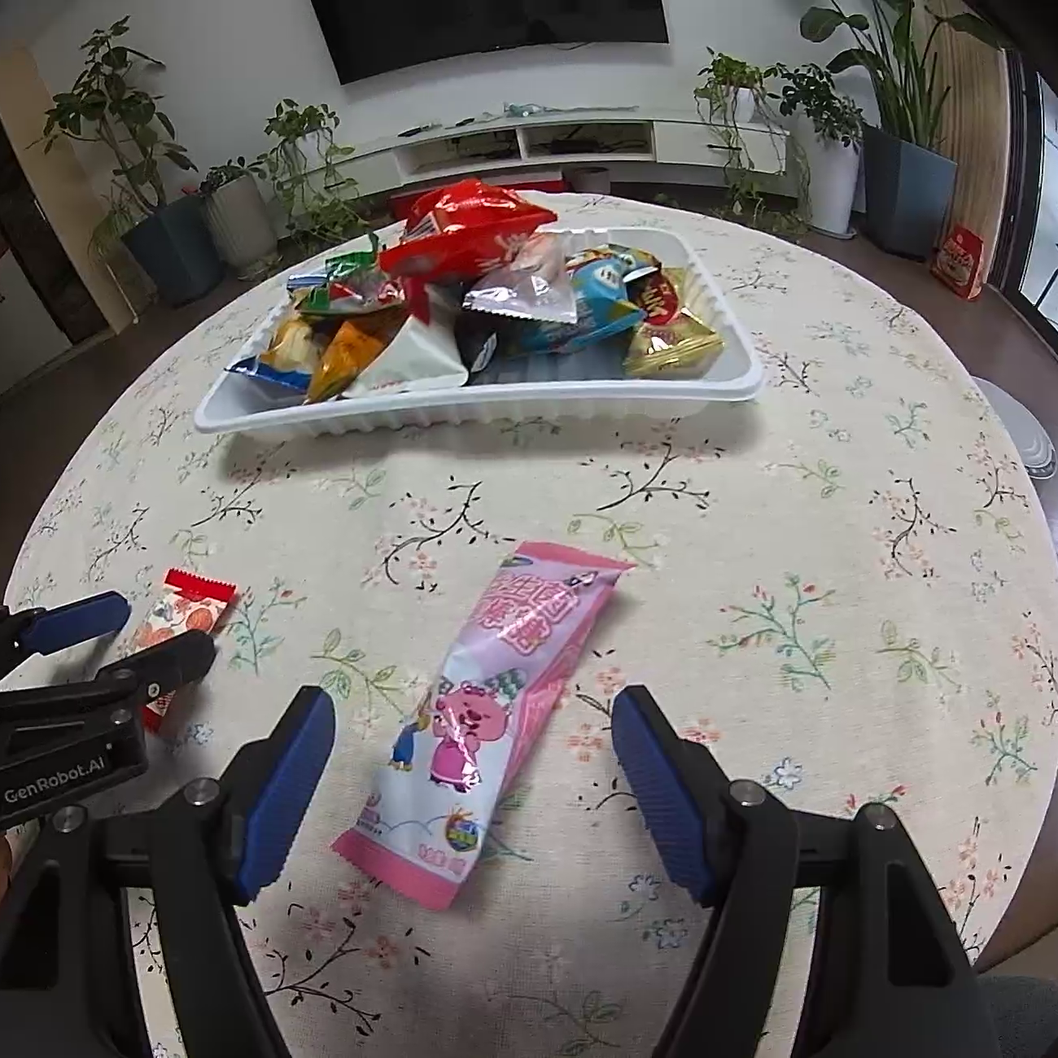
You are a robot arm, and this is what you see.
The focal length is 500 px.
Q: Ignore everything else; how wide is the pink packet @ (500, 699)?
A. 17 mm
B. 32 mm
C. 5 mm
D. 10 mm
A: B
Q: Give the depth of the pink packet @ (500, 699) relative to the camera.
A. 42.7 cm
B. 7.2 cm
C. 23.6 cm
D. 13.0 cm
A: D
